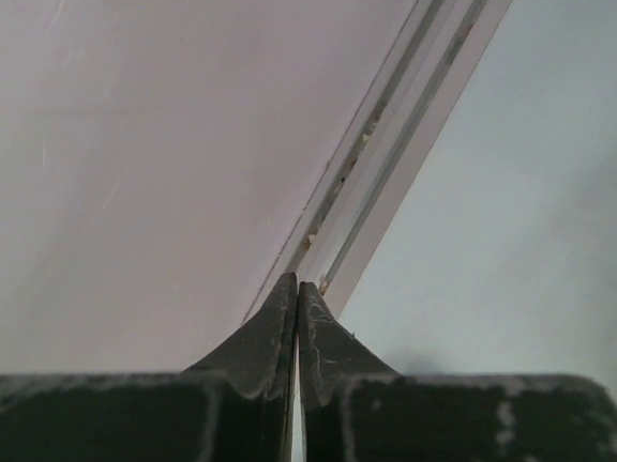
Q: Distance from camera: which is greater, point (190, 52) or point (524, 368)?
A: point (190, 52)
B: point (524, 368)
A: B
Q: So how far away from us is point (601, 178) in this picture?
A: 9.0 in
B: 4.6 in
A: A
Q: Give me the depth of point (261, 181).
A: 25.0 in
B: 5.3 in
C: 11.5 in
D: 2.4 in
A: C
